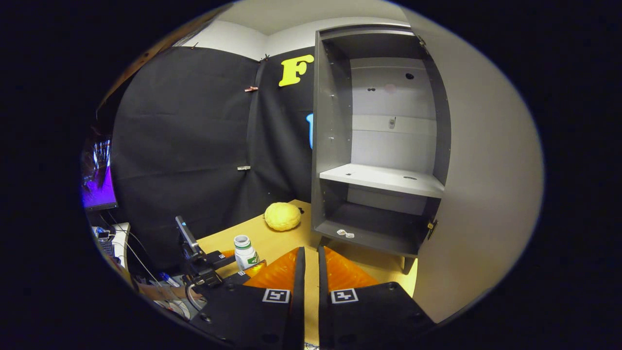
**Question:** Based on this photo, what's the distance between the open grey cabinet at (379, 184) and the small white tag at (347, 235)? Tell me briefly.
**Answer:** Around 0.219 m.

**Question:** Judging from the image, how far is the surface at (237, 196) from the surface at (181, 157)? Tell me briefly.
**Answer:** Somewhere around 0.478 m.

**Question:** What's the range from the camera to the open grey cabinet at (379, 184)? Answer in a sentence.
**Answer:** It's roughly 0.333 m from the lens.

